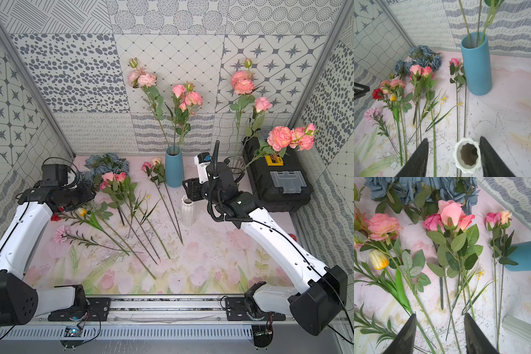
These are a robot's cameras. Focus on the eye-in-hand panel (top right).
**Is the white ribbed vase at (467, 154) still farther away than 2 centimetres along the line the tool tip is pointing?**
Yes

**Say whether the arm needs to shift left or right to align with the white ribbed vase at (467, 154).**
Pretty sure it's right.

